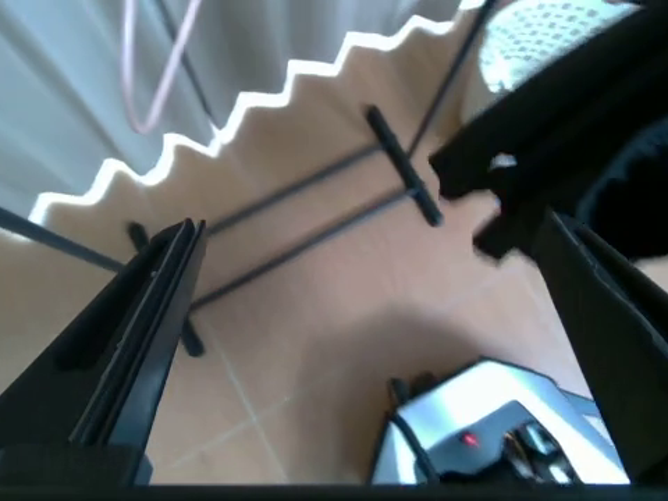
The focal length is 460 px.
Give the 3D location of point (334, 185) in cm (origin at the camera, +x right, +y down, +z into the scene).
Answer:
(0.1, -18.8, 132.3)

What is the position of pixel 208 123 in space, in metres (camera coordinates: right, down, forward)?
(-0.343, -0.347, 1.243)

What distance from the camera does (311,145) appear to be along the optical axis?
4.408 feet

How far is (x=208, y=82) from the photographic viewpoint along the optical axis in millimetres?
1116

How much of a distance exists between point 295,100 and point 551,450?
3.683ft

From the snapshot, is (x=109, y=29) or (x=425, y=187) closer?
(x=109, y=29)

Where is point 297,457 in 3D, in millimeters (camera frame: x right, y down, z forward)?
(-96, 531, 1176)

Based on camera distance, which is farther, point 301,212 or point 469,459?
point 301,212

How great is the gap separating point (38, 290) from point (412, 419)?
1.031 m

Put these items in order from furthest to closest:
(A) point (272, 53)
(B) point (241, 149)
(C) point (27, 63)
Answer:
(B) point (241, 149), (A) point (272, 53), (C) point (27, 63)

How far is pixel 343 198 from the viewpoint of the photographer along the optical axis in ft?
4.324

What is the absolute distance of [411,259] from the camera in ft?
4.246

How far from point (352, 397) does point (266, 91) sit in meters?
0.883

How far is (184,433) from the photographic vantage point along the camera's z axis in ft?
3.848

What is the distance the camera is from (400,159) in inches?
52.16

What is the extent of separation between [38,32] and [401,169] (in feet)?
2.964

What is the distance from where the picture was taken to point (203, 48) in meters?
1.009

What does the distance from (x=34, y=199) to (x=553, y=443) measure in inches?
55.39

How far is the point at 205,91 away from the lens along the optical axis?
3.697 feet

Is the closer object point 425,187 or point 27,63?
point 27,63

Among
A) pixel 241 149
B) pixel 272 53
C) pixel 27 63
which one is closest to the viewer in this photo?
pixel 27 63

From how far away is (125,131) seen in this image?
3.637ft

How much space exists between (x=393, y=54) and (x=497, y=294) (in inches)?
31.15
